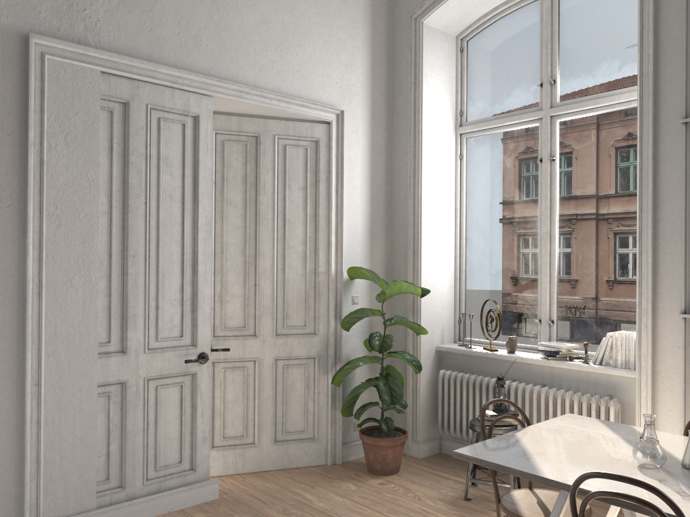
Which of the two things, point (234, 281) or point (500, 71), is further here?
point (500, 71)

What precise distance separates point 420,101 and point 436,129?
0.95 ft

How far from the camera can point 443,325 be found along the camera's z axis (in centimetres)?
532

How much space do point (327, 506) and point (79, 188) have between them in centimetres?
260

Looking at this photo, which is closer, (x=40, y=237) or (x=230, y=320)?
(x=40, y=237)

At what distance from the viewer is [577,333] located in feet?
15.1

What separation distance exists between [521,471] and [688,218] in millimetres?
2045

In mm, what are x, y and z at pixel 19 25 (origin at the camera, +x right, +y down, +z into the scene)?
(-1825, -1340, 3354)

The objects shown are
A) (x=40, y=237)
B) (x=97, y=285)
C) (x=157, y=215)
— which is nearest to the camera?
(x=40, y=237)

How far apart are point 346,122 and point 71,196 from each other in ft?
7.65

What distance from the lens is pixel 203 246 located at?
415 cm

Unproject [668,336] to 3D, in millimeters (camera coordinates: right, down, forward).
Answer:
(1973, 448, 3649)

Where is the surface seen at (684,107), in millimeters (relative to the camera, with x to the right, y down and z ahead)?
(2021, -930, 3552)

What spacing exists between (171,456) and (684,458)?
3.03 metres

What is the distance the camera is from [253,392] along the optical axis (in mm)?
4719

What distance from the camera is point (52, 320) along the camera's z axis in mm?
3471

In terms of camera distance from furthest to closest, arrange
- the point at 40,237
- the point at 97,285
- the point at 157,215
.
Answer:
the point at 157,215 > the point at 97,285 > the point at 40,237

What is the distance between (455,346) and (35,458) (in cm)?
328

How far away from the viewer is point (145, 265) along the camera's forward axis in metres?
3.87

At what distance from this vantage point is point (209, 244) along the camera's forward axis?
419 centimetres

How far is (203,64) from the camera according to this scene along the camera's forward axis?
13.5 feet

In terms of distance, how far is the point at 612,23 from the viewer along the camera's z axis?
4.43m

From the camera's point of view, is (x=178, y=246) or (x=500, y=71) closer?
(x=178, y=246)
